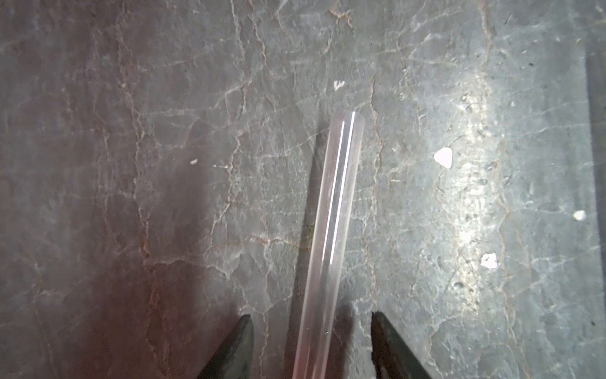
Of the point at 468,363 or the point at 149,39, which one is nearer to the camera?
the point at 468,363

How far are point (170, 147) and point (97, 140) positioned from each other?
0.132 ft

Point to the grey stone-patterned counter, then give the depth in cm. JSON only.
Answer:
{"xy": [124, 165], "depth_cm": 12.6}

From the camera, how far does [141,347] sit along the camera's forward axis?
121 millimetres

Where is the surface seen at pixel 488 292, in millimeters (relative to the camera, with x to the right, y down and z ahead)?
(85, 44, 103)

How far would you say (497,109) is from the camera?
106 millimetres

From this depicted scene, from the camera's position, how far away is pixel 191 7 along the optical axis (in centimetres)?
12.6

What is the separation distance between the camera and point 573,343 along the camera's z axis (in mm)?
98

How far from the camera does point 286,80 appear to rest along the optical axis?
119 millimetres

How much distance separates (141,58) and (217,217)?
8.8 cm

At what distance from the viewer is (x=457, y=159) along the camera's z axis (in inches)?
4.23

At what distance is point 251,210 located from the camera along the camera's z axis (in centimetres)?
11.8

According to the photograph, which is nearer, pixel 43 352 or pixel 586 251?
pixel 586 251

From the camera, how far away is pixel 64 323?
12.6cm

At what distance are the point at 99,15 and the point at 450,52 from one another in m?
0.182

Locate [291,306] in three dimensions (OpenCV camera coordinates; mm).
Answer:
(-5, 53, 113)

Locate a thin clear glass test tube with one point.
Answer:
(337, 201)

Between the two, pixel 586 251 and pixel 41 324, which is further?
pixel 41 324

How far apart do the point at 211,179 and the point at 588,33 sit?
7.45 inches
